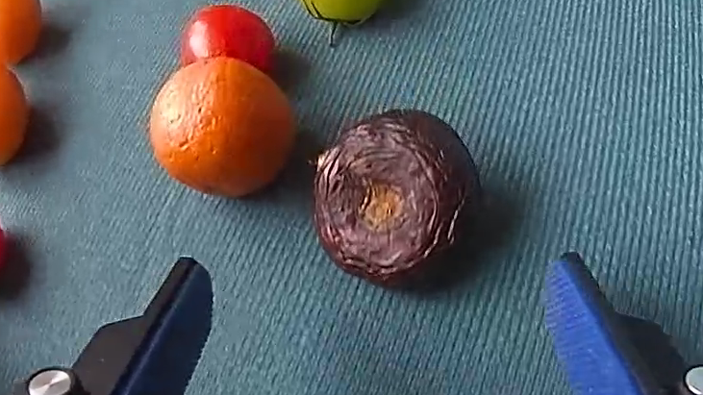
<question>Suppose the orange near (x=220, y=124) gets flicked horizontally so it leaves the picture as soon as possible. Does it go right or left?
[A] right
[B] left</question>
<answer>B</answer>
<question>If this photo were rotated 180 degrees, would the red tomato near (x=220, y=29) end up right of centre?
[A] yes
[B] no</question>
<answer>A</answer>
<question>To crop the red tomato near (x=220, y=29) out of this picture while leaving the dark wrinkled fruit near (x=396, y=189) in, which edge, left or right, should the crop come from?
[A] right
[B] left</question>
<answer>B</answer>
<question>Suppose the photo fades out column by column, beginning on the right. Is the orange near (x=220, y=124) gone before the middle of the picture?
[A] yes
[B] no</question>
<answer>B</answer>
